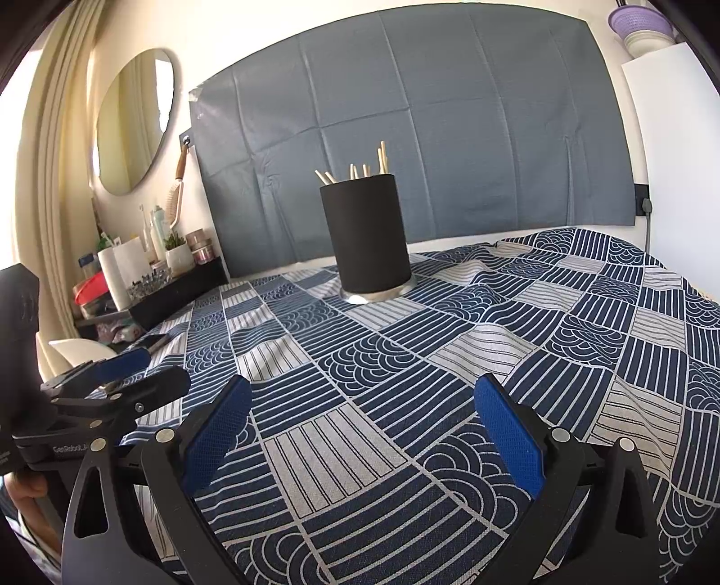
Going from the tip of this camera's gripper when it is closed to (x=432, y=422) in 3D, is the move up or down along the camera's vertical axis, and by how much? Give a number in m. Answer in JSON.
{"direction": "down", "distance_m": 0.045}

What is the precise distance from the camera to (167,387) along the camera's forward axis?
12.0 cm

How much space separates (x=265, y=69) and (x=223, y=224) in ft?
1.481

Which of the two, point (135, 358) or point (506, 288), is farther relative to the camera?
point (506, 288)

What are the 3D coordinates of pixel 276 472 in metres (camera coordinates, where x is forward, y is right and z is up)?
(0.148, -0.053, -0.112)

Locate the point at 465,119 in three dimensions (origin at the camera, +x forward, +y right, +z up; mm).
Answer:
(476, 230, 389)

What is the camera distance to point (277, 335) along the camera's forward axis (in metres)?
0.335

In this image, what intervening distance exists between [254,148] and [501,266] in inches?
24.57

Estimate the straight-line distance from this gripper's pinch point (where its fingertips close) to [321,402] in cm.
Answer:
9.6

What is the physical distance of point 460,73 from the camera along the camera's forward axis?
0.429 m

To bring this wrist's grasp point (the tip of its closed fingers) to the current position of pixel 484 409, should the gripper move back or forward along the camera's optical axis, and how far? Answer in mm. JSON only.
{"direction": "back", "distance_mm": 33}

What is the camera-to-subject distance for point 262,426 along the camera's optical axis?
0.624 ft

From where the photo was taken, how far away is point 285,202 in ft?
2.090

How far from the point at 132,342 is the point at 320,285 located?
45.0 centimetres

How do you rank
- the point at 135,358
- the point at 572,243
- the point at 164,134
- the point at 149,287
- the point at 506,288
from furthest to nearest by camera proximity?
the point at 164,134 → the point at 149,287 → the point at 572,243 → the point at 506,288 → the point at 135,358

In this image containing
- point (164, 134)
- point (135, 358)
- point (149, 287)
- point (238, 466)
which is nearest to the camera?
point (238, 466)

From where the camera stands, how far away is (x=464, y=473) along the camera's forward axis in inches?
4.82

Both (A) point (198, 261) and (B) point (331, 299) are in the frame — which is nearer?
(B) point (331, 299)

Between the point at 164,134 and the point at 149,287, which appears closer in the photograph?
the point at 149,287

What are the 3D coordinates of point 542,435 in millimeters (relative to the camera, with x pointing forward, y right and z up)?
(62, 55, -41)

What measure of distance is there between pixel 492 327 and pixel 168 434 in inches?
10.43

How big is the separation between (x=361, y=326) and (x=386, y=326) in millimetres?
30

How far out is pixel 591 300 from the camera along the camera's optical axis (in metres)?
0.239

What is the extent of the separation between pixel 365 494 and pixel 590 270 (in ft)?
1.372

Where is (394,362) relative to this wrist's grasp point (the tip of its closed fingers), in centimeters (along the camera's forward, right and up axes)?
(11.0, 3.0, -1.9)

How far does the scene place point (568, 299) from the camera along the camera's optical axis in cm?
25.6

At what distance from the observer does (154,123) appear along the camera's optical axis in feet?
1.895
